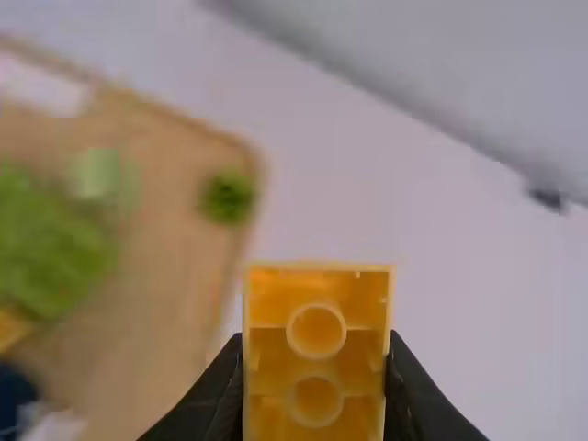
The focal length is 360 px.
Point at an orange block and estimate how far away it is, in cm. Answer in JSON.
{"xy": [315, 359], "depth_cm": 7.6}
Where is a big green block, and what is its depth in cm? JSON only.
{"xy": [47, 248], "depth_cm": 19.9}
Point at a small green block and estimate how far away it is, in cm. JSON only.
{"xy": [227, 197], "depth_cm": 27.1}
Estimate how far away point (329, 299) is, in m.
0.079
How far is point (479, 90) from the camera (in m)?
0.377
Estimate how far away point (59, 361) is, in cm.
20.8
